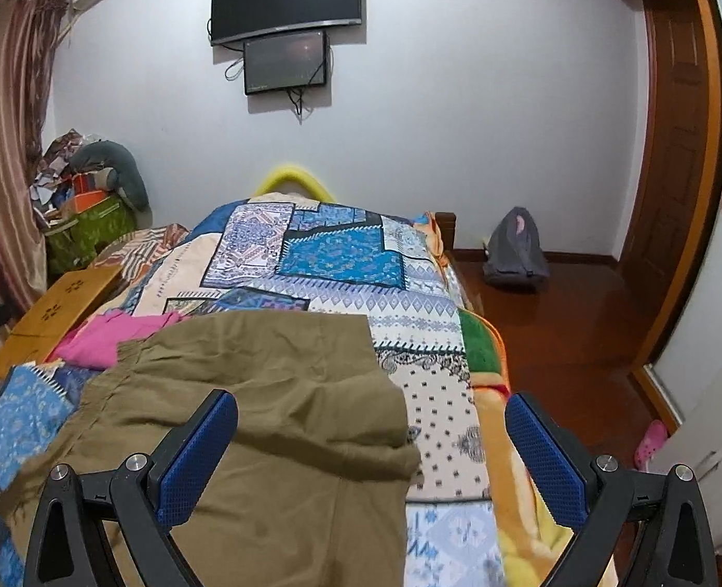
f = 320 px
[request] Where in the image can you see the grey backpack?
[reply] (x=517, y=250)
